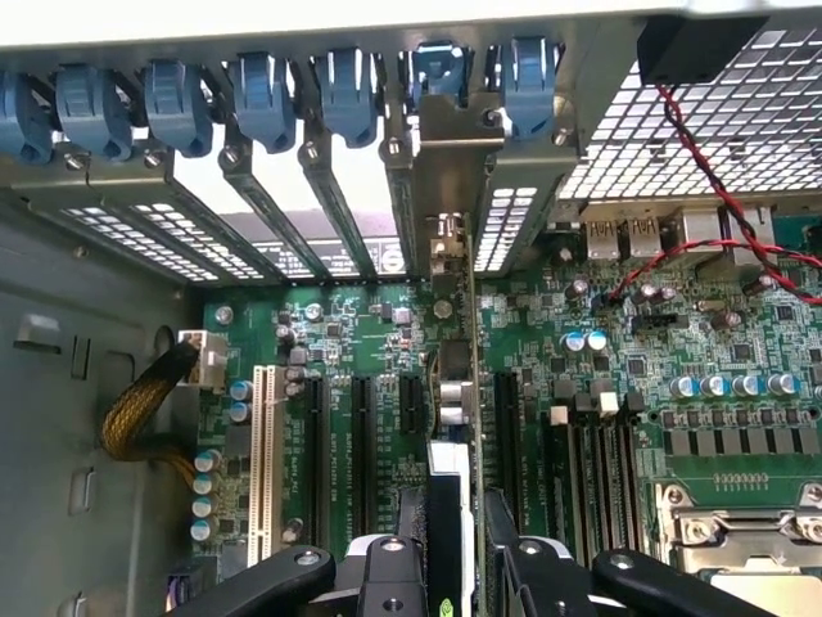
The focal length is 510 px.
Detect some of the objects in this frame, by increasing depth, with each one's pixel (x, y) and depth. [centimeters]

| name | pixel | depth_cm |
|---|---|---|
| blue plastic clip | [528, 72] | 10.8 |
| blue plastic clip | [349, 111] | 11.3 |
| blue plastic clip | [176, 106] | 11.3 |
| blue plastic clip | [265, 113] | 11.4 |
| blue plastic clip | [441, 70] | 11.4 |
| blue plastic clip | [91, 112] | 11.4 |
| white expansion slot | [258, 532] | 20.1 |
| black memory slot | [624, 435] | 21.1 |
| black memory slot | [551, 471] | 21.2 |
| green motherboard | [705, 391] | 21.2 |
| black memory slot | [365, 489] | 21.3 |
| black memory slot | [505, 384] | 21.6 |
| black memory slot | [411, 396] | 21.7 |
| black expansion slot | [316, 420] | 21.8 |

